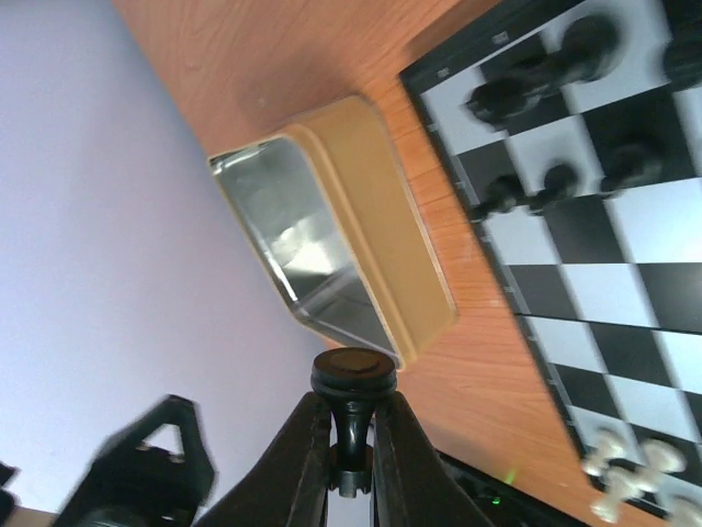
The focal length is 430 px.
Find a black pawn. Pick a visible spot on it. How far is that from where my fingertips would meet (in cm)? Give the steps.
Where the fingertips would meet: at (357, 407), depth ~ 9.6 cm
Black pawn: at (506, 192), depth ~ 18.9 cm
Ahead = object depth - fingertip depth = 18.9 - 9.6 = 9.3 cm
Right of the fingertips ~ 6.7 cm
Down from the fingertips ~ -6.3 cm
Distance = sqrt(ahead**2 + right**2 + down**2) = sqrt(9.3**2 + 6.7**2 + (-6.3)**2) = 13.1 cm
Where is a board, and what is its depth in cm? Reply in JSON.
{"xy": [598, 275], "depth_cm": 18.2}
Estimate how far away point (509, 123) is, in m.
0.174
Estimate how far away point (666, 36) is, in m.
0.121
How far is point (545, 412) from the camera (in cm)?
29.7
